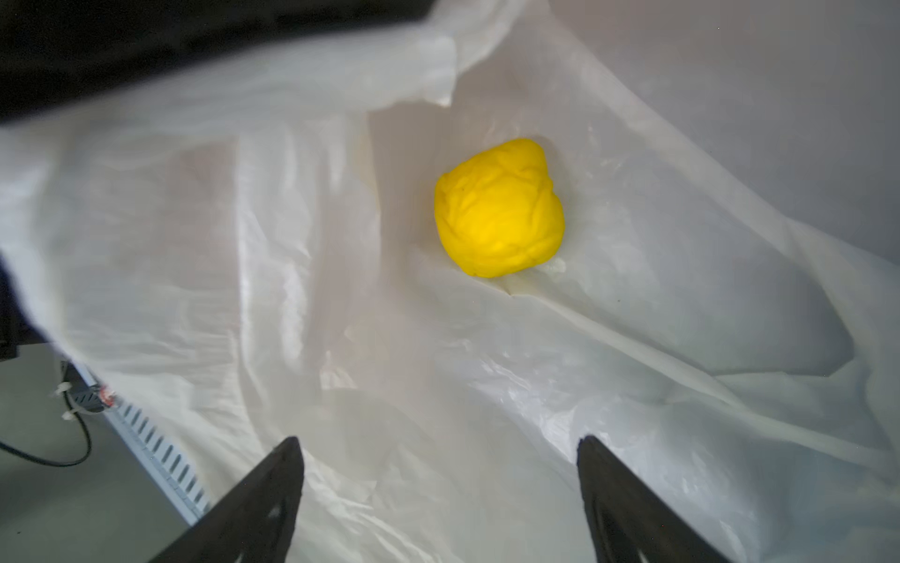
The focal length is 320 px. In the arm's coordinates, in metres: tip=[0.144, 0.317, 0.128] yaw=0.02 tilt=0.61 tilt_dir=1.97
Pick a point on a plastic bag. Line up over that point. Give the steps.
Plastic bag: at (517, 366)
Where the gripper would land: (487, 378)
Offset right in the image: about 0.019 m
Offset up in the image: about 0.009 m
Image right, in the arm's axes = (cos(yaw), sin(yaw)) = (cos(0.02), sin(0.02)) = (1.000, 0.020)
Image up, in the arm's axes = (-sin(yaw), cos(yaw)) = (-0.020, 1.000)
Move = offset right * image right + offset up * image up = 0.019 * (1.000, 0.020) + 0.009 * (-0.020, 1.000) = (0.019, 0.009) m
New position = tip + move = (0.144, 0.317) + (0.019, 0.009) = (0.163, 0.326) m
Length of the move = sqrt(0.019^2 + 0.009^2) = 0.021 m
Lined up before moving (within 0.02 m)? 0.021 >= 0.02, so no
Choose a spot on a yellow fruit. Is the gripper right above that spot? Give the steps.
Yellow fruit: at (498, 208)
Where the gripper would land: (487, 378)
Offset right in the image: about 0.013 m
Offset up in the image: about 0.087 m
Image right, in the arm's axes = (cos(yaw), sin(yaw)) = (cos(0.02), sin(0.02)) = (1.000, 0.020)
Image up, in the arm's axes = (-sin(yaw), cos(yaw)) = (-0.020, 1.000)
Move = offset right * image right + offset up * image up = 0.013 * (1.000, 0.020) + 0.087 * (-0.020, 1.000) = (0.011, 0.087) m
New position = tip + move = (0.144, 0.317) + (0.011, 0.087) = (0.155, 0.404) m
Length of the move = sqrt(0.011^2 + 0.087^2) = 0.088 m
Lined up (within 0.02 m)? 0.088 >= 0.02, so no
